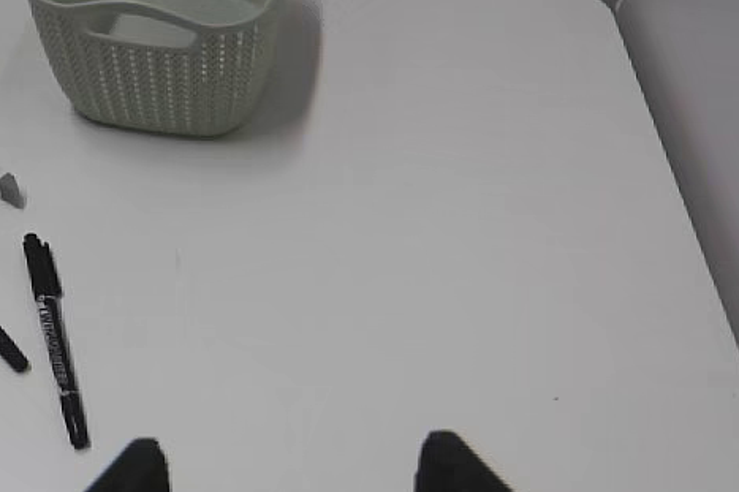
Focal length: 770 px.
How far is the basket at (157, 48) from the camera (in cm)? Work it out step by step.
Actual size ~ 13.5 cm
Opposite edges: (48, 60), (272, 60)
Size in the image = 272 - 48 = 224 px
Depth = focal length * actual size / size in the image = 770 * 13.5 / 224 = 46.4 cm
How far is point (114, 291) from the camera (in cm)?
42.6
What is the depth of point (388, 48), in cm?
58.3
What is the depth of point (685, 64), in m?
0.549
